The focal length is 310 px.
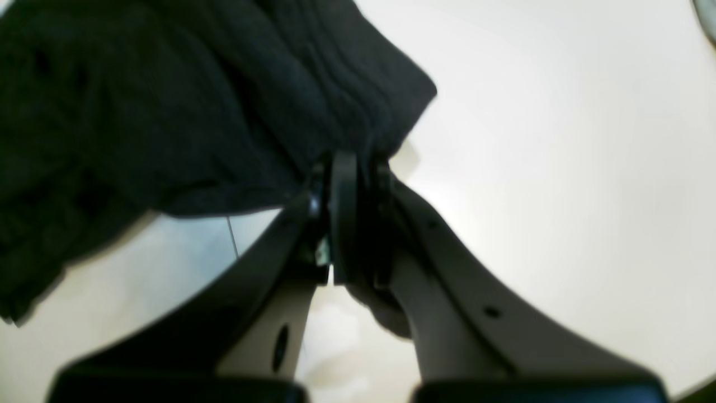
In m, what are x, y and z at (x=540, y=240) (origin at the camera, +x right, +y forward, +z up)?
(0.157, 0.266, -0.034)

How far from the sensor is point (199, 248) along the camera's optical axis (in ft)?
0.799

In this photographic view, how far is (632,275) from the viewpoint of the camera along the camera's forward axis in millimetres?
267

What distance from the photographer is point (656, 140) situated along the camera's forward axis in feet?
0.818

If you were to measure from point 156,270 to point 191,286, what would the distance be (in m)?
0.031

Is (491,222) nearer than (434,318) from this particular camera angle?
No

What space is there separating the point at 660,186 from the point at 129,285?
1.480 ft

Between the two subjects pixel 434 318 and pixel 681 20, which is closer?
pixel 434 318

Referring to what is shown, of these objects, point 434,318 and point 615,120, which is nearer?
point 434,318

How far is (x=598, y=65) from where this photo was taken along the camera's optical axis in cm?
24.1

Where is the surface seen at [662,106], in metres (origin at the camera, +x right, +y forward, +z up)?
(0.246, 0.244, 0.077)

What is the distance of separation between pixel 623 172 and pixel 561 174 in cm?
5.2

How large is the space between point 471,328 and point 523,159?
0.789 ft

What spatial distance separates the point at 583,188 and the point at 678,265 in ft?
0.370

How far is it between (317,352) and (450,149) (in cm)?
20.8

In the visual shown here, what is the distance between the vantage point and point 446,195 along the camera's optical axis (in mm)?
260

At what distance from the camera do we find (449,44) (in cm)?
24.1

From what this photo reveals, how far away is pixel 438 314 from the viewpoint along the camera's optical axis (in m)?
0.065

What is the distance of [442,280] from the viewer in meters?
0.064

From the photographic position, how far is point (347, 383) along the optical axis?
0.885ft

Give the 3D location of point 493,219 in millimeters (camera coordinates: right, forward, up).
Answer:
(115, 263, -15)
